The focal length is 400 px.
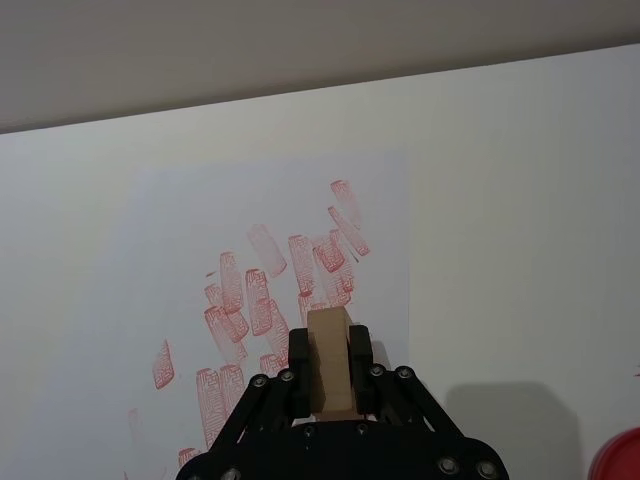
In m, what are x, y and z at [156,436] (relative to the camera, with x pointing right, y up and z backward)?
(-0.080, -0.097, -0.193)

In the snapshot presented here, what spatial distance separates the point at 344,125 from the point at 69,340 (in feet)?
0.70

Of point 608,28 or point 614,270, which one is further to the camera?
point 608,28

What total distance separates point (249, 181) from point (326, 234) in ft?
0.22

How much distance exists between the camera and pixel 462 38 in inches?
10.35

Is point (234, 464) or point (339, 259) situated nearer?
point (234, 464)

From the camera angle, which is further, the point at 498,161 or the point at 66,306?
the point at 66,306

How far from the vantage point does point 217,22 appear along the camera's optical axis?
27.2 cm

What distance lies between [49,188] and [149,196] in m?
0.10

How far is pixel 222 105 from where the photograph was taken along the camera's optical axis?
0.969ft

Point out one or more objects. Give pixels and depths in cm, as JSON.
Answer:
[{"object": "wooden stamp", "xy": [330, 379], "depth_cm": 15.9}]

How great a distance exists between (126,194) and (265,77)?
13.7 centimetres

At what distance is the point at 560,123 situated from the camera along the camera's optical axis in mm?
215

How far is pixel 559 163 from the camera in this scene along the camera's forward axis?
20.5cm

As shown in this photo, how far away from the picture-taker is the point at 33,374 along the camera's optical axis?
229 mm

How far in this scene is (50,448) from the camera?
205 millimetres

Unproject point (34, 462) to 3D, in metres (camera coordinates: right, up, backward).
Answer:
(-0.148, -0.116, -0.204)

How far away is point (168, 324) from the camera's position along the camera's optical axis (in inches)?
8.64
